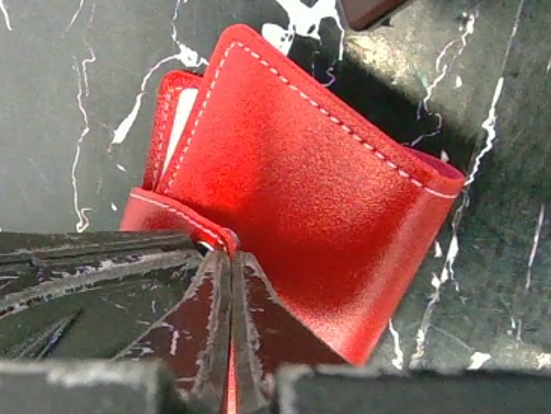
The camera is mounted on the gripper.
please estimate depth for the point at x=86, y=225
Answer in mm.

Around 197 mm.

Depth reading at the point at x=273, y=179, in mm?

Around 137 mm.

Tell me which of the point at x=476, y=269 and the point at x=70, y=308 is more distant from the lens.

The point at x=476, y=269.

